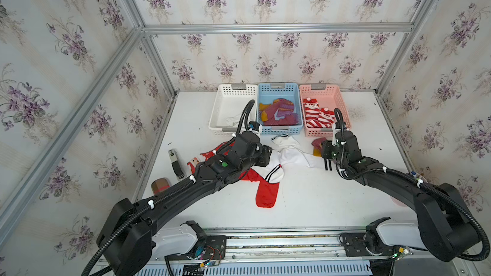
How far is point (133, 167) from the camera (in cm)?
92.0
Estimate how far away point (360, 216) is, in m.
0.819
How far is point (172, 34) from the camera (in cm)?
100.2
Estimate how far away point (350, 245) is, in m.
0.738
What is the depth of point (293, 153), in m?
0.953
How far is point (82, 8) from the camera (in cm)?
67.3
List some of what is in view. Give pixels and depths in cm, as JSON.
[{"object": "red white striped santa sock", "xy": [312, 105], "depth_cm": 113.0}, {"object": "aluminium rail front", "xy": [246, 246], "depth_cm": 75.1}, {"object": "small black tool", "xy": [172, 155], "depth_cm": 92.1}]
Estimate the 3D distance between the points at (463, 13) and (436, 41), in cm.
13.0
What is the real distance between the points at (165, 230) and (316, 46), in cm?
95.0
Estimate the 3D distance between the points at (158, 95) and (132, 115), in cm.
23.5
